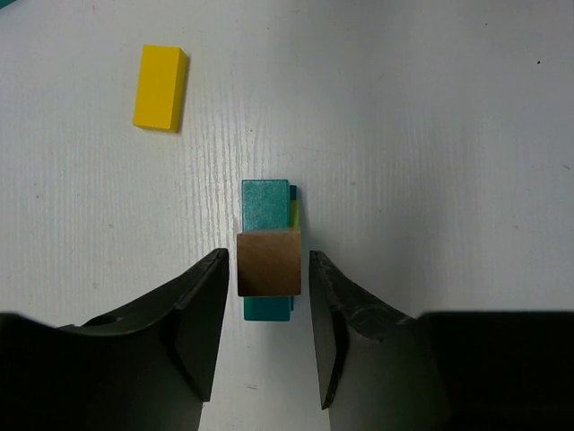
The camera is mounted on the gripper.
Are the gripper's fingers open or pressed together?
Open

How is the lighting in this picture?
It is rather dim and uneven, with soft shadows across the pale surface.

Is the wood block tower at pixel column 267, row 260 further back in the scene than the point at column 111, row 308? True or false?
False

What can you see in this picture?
I can see a yellow block, a stack of teal, brown and yellowish-green pieces, and two black gripper fingers over a pale surface, with a bit of something teal at the top left corner.

